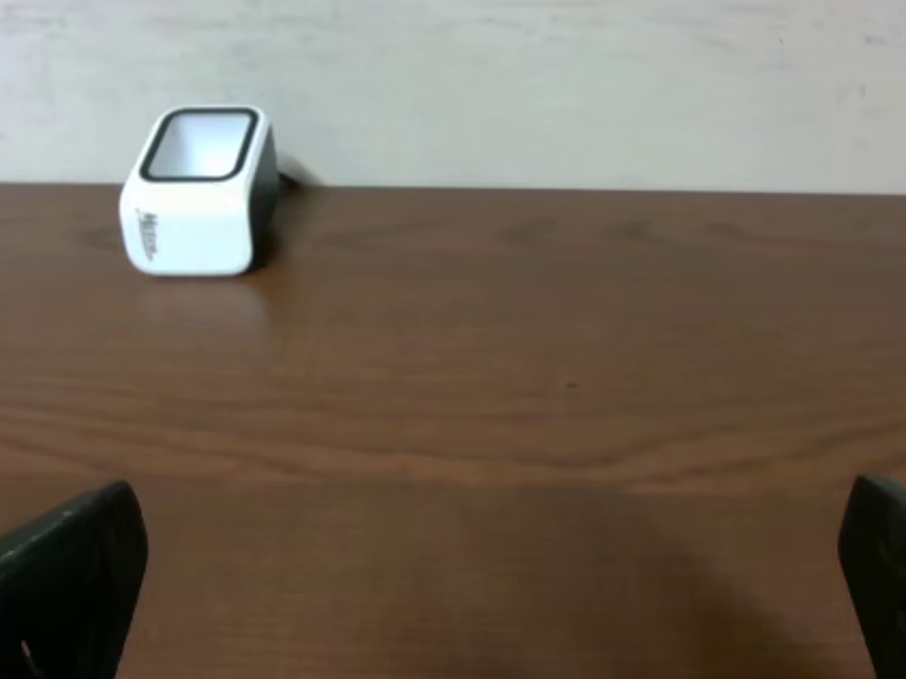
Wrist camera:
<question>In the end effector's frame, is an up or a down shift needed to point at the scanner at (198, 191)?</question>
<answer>down</answer>
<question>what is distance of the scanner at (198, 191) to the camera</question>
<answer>456 mm</answer>
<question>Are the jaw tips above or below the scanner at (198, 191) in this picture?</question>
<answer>below</answer>
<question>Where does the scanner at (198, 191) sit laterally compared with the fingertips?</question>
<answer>189 mm left</answer>
